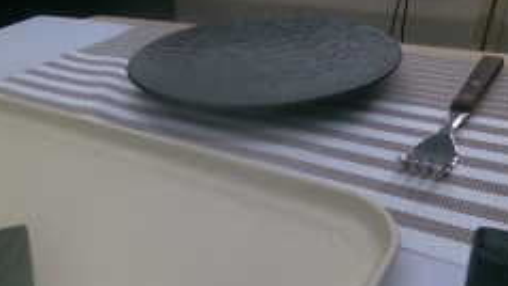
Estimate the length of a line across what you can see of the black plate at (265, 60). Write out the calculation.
Physical span ≈ 20.0 cm
Opposite edges: (128, 67), (399, 55)
Apparent span = √((399 − 128)² + (67 − 55)²) = 271 px
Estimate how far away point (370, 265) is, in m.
0.184
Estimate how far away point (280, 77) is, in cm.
35.4
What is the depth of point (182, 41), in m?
0.416
